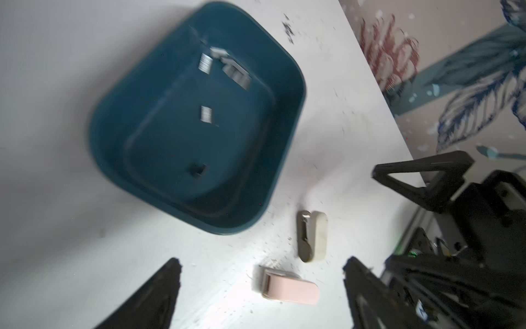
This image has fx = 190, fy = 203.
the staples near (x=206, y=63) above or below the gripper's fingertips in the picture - above
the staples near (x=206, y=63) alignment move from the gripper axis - 7.5 centimeters to the left, 8.4 centimeters up
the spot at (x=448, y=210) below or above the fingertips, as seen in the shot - above
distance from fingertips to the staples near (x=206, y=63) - 25.7 centimeters
